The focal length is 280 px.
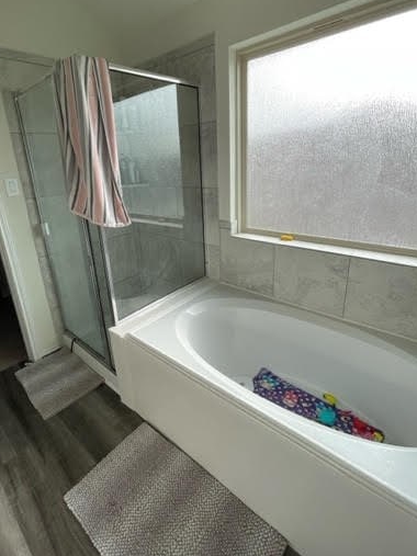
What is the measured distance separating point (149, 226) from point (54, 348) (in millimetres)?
1260

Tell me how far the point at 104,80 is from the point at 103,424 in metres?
1.79

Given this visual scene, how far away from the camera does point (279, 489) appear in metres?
1.13

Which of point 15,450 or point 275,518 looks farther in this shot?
point 15,450

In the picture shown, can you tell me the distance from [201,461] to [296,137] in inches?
68.6

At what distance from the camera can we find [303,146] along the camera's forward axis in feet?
5.08

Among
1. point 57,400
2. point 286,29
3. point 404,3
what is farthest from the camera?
point 57,400

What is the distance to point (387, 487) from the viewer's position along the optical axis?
86cm

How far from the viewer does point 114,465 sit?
4.79ft

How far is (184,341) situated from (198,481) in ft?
2.02

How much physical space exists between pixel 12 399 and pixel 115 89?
1.96m

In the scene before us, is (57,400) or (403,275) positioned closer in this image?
(403,275)

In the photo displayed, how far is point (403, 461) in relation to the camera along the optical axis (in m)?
0.95

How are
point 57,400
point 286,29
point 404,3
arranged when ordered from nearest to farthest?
point 404,3
point 286,29
point 57,400

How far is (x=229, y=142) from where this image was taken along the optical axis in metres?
1.69

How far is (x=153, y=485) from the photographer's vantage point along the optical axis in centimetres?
139

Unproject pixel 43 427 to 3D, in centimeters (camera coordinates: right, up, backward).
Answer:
(-94, -84, -166)

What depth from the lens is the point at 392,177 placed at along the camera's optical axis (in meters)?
1.35

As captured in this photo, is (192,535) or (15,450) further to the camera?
(15,450)

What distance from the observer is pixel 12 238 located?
1.81m

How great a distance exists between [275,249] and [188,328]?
712mm

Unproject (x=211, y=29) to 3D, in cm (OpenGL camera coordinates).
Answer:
(2, 146, -152)

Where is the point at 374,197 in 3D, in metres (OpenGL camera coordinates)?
(0.82, 0.41, -1.43)
